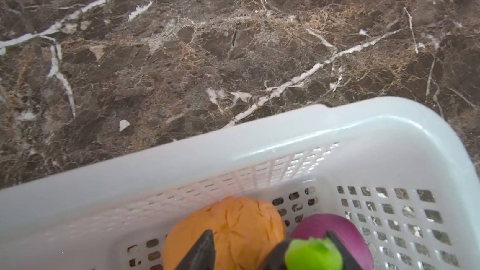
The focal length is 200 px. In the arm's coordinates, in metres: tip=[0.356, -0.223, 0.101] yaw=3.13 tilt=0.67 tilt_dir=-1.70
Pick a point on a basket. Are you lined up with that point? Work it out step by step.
Basket: at (370, 161)
Going straight down, the gripper lands at: (265, 243)
Gap right in the image ≈ 0.071 m
Gap up in the image ≈ 0.037 m
Image right, in the arm's axes = (cos(yaw), sin(yaw)) = (cos(3.13), sin(3.13)) = (-1.000, 0.012)
Image up, in the arm's axes = (-sin(yaw), cos(yaw)) = (-0.012, -1.000)
Move = gap right × image right + gap up × image up = 0.071 × (-1.000, 0.012) + 0.037 × (-0.012, -1.000) = (-0.071, -0.036) m
Goal = tip + move = (0.356, -0.223) + (-0.071, -0.036) = (0.285, -0.259) m
Length of the move = √((-0.071)² + (-0.036)²) = 0.080 m
Lined up (within 0.02 m)? 0.080 ≥ 0.02, so no
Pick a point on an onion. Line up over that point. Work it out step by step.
Onion: at (358, 248)
Going straight down, the gripper lands at: (265, 243)
Gap right in the image ≈ 0.065 m
Gap up in the image ≈ -0.016 m
Image right, in the arm's axes = (cos(yaw), sin(yaw)) = (cos(3.13), sin(3.13)) = (-1.000, 0.012)
Image up, in the arm's axes = (-sin(yaw), cos(yaw)) = (-0.012, -1.000)
Move = gap right × image right + gap up × image up = 0.065 × (-1.000, 0.012) + (-0.016) × (-0.012, -1.000) = (-0.065, 0.017) m
Goal = tip + move = (0.356, -0.223) + (-0.065, 0.017) = (0.291, -0.206) m
Length of the move = √((-0.065)² + 0.017²) = 0.067 m
Lined up before moving (within 0.02 m)? 0.067 ≥ 0.02, so no
